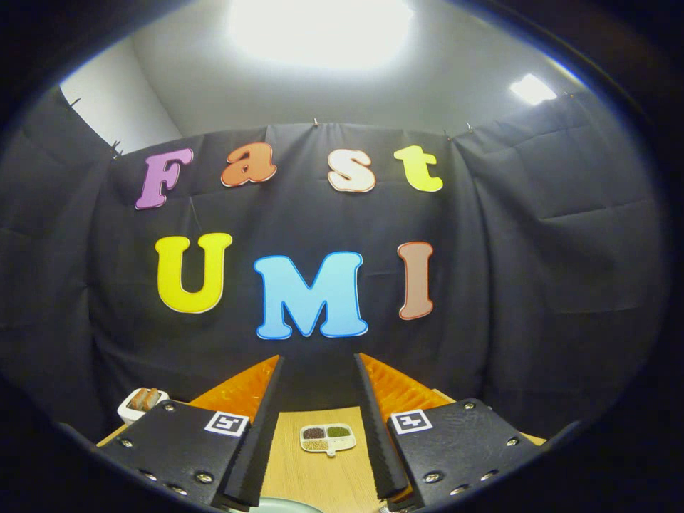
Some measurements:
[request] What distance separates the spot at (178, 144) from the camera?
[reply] The camera is 61.2 centimetres from the spot at (178, 144).
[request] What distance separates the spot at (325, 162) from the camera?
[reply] The camera is 71.6 centimetres from the spot at (325, 162).
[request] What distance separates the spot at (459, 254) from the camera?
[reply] The camera is 75.8 centimetres from the spot at (459, 254).
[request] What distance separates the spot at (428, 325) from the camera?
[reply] The camera is 73.2 centimetres from the spot at (428, 325).
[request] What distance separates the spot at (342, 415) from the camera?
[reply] The camera is 64.7 centimetres from the spot at (342, 415).
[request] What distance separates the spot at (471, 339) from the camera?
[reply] The camera is 74.1 centimetres from the spot at (471, 339).
